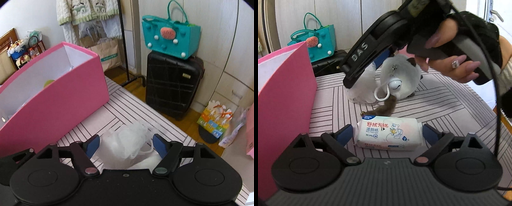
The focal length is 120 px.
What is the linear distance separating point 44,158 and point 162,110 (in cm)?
93.5

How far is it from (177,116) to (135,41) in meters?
0.842

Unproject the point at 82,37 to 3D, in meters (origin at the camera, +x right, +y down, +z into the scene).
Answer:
(-0.539, -0.918, 1.225)

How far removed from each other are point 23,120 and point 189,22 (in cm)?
88.3

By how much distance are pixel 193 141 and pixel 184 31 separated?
553mm

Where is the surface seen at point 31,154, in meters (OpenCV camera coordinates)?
(-0.142, 0.068, 0.128)

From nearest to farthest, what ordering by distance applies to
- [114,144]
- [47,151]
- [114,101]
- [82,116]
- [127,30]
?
[47,151]
[114,144]
[82,116]
[114,101]
[127,30]

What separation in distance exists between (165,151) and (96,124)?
159mm

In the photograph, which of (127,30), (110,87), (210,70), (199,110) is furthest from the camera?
(127,30)

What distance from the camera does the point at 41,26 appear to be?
90.7cm

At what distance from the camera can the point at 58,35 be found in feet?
3.748

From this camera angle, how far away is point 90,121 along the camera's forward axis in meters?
0.231

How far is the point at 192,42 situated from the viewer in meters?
0.497

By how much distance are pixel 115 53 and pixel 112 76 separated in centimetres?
34.4

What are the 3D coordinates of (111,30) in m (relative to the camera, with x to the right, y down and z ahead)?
(-0.141, -0.829, 1.014)

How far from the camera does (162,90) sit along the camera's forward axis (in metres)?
0.790

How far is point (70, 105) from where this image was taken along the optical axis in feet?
0.609

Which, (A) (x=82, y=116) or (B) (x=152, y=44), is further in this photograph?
(B) (x=152, y=44)

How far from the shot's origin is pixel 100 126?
0.223m

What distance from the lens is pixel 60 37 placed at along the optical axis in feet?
3.900

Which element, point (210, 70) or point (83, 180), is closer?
point (83, 180)

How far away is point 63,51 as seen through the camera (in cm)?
28.7

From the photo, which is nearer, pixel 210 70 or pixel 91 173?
pixel 91 173
